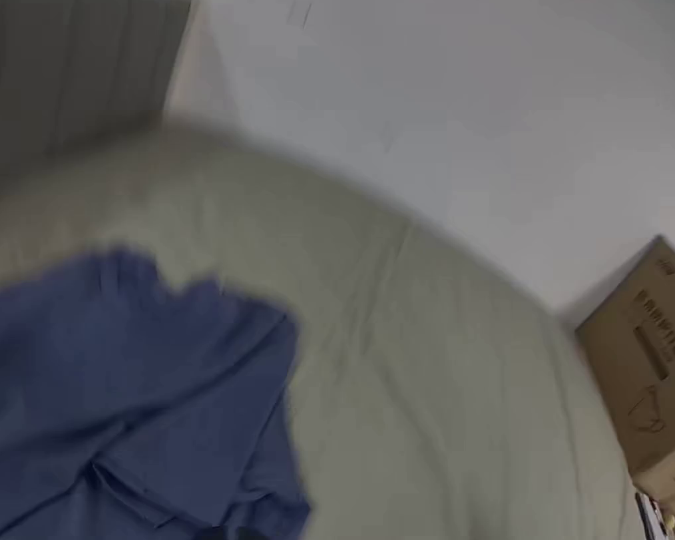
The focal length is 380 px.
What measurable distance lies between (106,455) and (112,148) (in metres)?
0.553

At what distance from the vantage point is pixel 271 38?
880 millimetres

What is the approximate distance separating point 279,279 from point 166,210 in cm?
18.2

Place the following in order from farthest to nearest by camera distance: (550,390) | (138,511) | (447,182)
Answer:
(447,182)
(550,390)
(138,511)

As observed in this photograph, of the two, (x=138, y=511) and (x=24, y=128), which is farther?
(x=24, y=128)

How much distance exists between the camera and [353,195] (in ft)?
2.883

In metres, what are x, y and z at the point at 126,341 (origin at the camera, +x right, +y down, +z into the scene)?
(-0.174, 0.055, 0.275)

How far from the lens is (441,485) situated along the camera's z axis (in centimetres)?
35.7

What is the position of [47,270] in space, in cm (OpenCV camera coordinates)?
(-27.5, -1.5, 29.4)

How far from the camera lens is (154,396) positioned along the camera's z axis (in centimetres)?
24.3

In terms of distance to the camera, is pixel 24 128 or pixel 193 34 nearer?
pixel 24 128

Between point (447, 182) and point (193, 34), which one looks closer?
point (193, 34)

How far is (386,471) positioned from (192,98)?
102.1 centimetres

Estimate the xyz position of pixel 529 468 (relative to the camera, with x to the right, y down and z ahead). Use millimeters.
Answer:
(308, 268, 481)

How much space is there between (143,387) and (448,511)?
32.8 cm

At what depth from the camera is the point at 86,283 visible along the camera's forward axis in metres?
0.302

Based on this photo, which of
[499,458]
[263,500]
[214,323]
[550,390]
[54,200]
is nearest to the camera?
[263,500]

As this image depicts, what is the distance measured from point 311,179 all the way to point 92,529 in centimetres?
76.5

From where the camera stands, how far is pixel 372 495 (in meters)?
0.302

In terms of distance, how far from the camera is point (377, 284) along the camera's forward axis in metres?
0.597

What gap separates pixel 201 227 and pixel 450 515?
18.07 inches

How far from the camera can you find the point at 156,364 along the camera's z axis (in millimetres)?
269

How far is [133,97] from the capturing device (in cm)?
72.7
